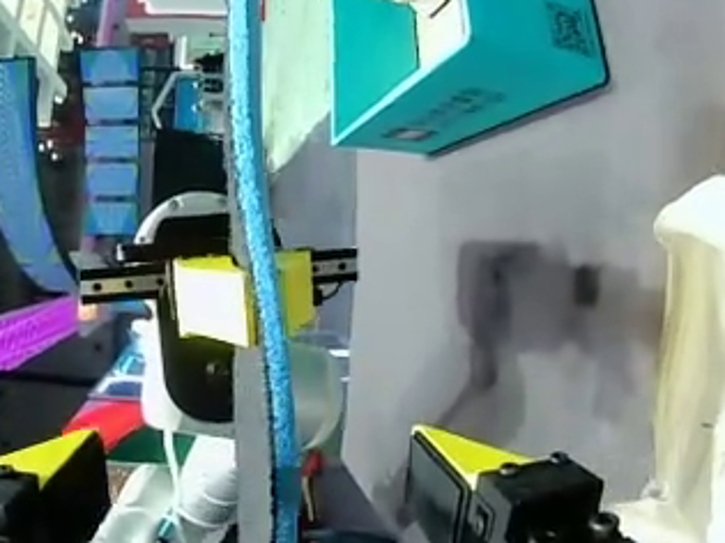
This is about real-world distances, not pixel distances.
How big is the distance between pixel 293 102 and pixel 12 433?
6610mm

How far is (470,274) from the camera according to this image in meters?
0.581

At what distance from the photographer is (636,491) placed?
0.305 m

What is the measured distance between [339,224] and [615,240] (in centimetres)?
358.6

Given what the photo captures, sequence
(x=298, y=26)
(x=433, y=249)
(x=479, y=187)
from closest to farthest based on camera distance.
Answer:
(x=479, y=187) → (x=433, y=249) → (x=298, y=26)

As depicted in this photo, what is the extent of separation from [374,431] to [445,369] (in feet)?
0.975

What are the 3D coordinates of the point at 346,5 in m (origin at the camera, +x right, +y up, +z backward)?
(-0.008, 0.388, -0.643)

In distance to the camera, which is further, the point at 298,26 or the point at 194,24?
the point at 194,24

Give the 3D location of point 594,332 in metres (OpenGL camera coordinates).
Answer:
(0.199, -0.051, -0.377)

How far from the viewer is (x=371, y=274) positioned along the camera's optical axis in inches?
36.20

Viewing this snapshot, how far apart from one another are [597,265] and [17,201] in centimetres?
851.1

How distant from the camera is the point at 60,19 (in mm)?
6461

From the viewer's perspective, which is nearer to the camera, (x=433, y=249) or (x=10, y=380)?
(x=433, y=249)

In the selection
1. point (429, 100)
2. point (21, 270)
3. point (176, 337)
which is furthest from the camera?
point (21, 270)

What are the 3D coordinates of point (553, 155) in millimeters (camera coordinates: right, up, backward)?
(185, 106, -430)

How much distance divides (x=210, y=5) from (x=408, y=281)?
768.2cm

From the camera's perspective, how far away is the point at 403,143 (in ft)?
2.032

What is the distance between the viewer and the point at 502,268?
0.515 meters

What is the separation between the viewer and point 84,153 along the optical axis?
685.5 cm

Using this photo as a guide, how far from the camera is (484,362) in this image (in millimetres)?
544

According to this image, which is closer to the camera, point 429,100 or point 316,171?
point 429,100

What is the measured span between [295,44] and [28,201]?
16.769 ft

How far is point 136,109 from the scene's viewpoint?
6.999m
